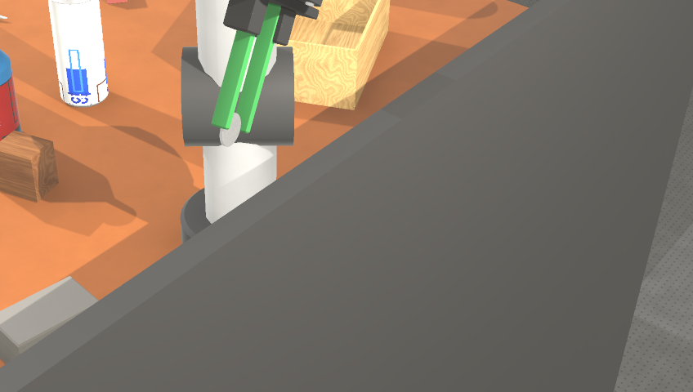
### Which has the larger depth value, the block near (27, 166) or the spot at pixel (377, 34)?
The spot at pixel (377, 34).

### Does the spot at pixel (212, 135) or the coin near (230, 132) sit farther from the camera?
The spot at pixel (212, 135).

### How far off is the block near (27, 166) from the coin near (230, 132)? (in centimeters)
51 centimetres.

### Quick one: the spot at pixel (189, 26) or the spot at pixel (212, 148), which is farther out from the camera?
The spot at pixel (189, 26).

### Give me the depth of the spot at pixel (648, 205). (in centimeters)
145 centimetres.

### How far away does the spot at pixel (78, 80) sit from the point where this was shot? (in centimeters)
121 centimetres.

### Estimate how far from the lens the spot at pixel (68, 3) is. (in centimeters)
115 centimetres.

